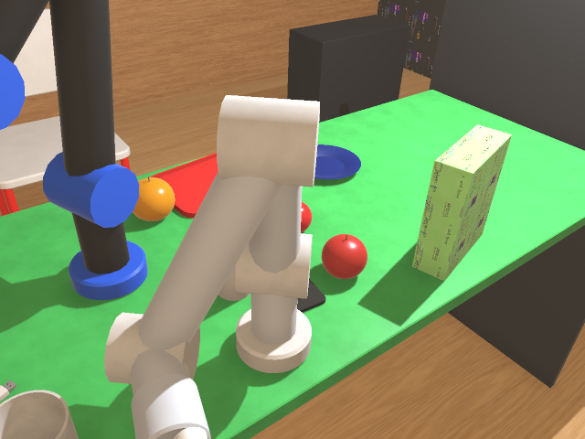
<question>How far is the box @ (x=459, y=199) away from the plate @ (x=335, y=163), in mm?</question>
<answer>~441 millimeters</answer>
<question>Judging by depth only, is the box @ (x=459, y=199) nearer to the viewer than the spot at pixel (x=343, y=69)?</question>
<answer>Yes</answer>
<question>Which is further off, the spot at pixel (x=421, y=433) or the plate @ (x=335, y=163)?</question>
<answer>The spot at pixel (x=421, y=433)</answer>
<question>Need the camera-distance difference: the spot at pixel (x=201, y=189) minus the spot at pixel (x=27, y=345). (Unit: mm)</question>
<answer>~347 millimeters</answer>
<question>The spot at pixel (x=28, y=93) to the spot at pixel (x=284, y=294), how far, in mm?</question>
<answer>~1677 millimeters</answer>
